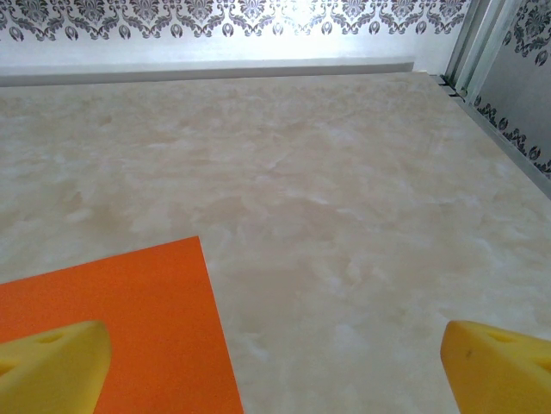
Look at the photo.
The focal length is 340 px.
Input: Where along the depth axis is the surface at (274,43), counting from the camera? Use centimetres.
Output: 42
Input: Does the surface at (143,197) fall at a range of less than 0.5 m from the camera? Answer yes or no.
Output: Yes
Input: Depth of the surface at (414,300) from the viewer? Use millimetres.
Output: 201
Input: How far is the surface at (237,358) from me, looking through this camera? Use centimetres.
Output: 18
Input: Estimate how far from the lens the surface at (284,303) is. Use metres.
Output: 0.20
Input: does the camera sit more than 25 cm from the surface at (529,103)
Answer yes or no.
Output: Yes
